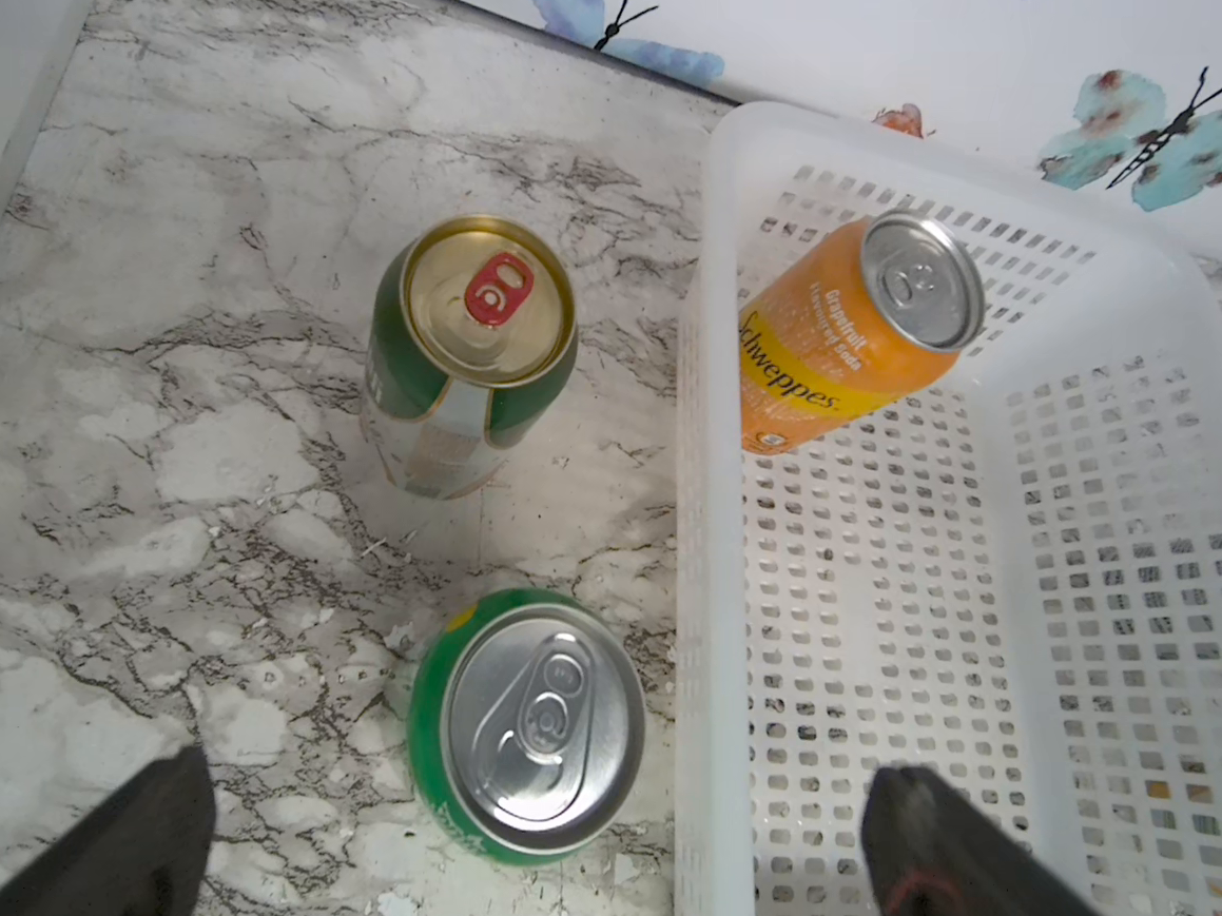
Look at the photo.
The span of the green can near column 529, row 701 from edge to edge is 6 cm.
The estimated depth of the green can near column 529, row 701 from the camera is 18 cm.
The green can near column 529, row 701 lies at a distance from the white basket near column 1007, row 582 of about 31 cm.
